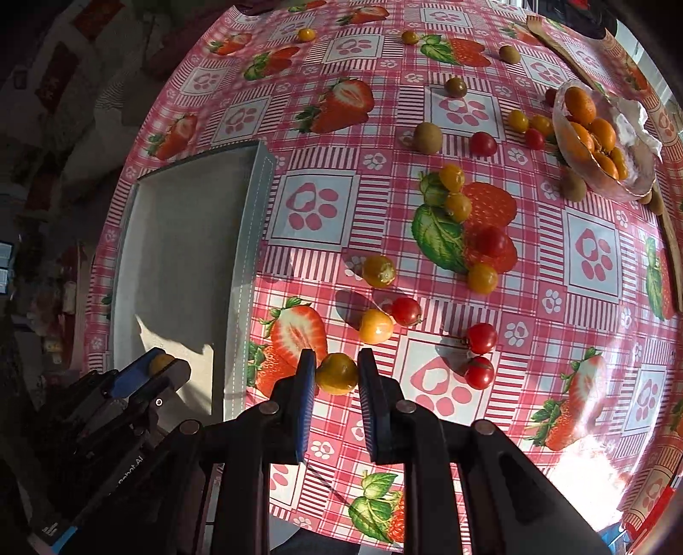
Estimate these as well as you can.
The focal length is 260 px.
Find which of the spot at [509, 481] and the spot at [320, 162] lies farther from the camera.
the spot at [320, 162]

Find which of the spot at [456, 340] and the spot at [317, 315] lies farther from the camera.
the spot at [317, 315]

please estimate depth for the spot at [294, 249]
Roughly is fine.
22 cm

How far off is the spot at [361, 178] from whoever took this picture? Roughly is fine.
21 cm

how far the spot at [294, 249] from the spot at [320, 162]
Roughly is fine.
8 cm

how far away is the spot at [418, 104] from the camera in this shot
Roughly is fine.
20 cm

